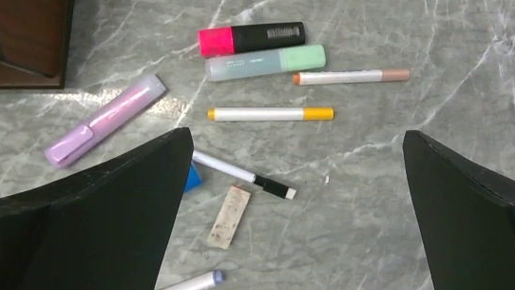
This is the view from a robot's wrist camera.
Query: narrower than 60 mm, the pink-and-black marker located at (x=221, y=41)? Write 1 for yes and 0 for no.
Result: 1
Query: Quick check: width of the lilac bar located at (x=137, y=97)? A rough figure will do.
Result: approx. 22 mm
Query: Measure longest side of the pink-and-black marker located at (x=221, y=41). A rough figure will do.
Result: approx. 104 mm
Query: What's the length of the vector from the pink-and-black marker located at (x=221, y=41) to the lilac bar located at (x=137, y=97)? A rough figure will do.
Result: approx. 95 mm
